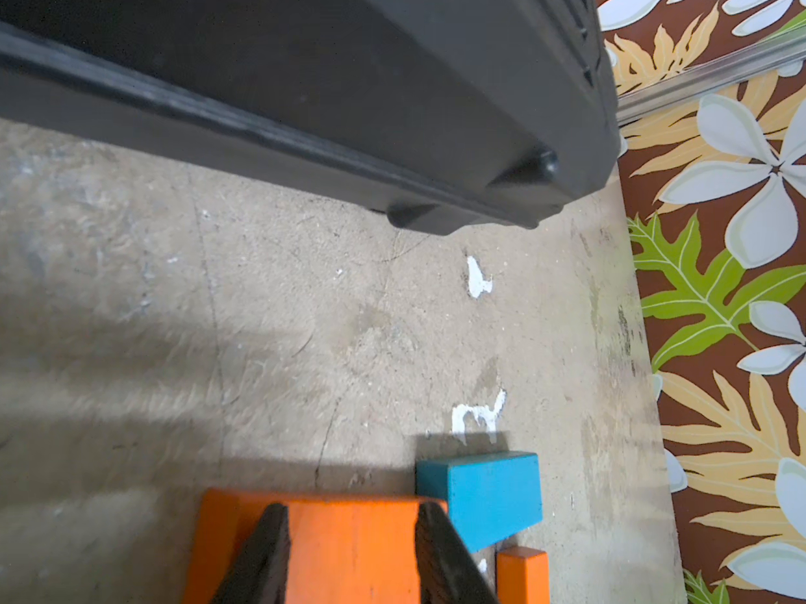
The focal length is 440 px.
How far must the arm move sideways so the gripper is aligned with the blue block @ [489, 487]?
Estimate: 5.3 cm to the right.

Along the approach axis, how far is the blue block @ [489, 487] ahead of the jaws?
6.1 cm ahead.

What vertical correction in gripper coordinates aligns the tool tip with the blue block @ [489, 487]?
It's 6.2 cm down in the gripper's frame.

